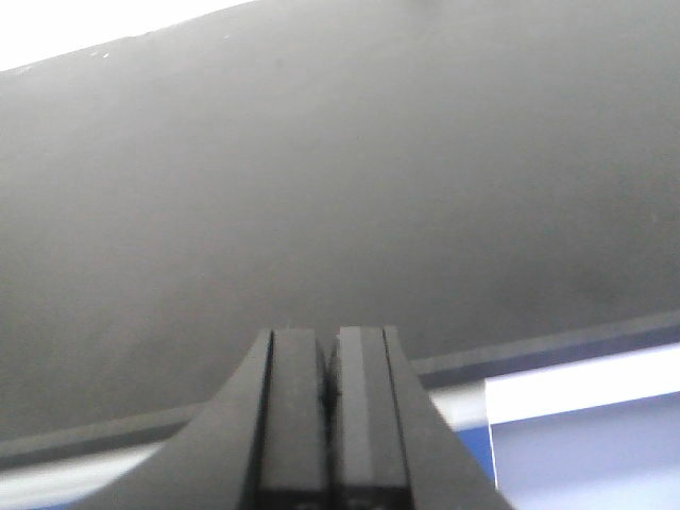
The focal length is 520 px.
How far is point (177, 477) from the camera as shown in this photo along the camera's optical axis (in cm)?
6.7

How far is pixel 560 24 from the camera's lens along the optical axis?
1.654 ft

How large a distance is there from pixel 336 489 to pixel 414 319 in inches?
8.12

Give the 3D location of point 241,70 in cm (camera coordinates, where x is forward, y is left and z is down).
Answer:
(60.8, 9.9, -18.6)

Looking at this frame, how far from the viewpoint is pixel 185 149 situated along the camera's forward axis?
48.9 centimetres

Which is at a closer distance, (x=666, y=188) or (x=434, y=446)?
(x=434, y=446)

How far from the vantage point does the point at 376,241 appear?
1.068 feet

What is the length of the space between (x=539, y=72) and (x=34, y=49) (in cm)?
76.6

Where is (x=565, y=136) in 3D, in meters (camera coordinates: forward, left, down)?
(0.363, -0.163, -0.065)

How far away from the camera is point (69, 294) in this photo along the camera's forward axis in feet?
1.184

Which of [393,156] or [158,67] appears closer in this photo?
[393,156]

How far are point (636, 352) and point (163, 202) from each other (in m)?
0.340

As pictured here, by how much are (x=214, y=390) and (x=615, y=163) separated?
275mm

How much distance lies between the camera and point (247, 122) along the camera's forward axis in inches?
19.71

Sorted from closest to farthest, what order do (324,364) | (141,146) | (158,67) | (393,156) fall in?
(324,364)
(393,156)
(141,146)
(158,67)

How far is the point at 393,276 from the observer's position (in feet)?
0.986

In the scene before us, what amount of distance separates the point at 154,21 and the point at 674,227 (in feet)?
2.597

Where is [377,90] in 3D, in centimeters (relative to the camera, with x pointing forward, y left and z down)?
(48.5, -4.6, -13.0)

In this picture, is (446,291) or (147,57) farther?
(147,57)

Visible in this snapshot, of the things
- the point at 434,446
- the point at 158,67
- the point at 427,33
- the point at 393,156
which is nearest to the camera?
the point at 434,446

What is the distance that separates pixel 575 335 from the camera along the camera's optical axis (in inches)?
9.77

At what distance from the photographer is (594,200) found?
0.310 metres

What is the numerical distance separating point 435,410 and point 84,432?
24.2 cm
